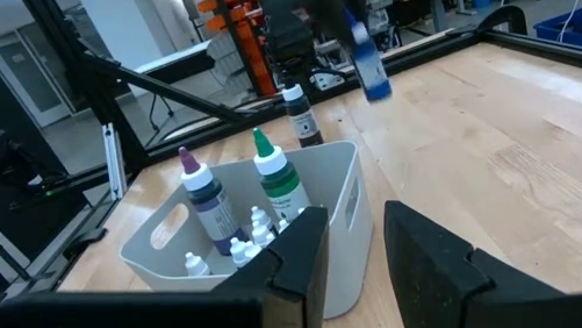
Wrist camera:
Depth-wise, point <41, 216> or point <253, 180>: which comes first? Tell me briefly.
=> Point <253, 180>, by the look of it.
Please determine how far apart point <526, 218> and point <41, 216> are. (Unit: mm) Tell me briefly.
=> I'd say 2753 millimeters.
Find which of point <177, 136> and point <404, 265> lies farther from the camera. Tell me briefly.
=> That would be point <177, 136>.
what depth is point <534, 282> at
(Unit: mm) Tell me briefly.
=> The depth is 60 millimeters.
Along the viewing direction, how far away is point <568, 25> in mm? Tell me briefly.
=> It's about 2141 millimeters away.
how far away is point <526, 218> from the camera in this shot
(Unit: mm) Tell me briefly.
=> It's roughly 284 millimeters from the lens.
